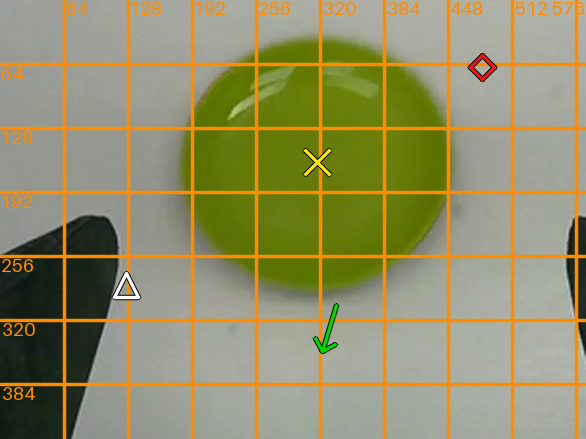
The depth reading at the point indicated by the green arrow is 42.0 cm.
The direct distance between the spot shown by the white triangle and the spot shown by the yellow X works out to 12.9 cm.
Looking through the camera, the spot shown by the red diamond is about 44.9 cm away.
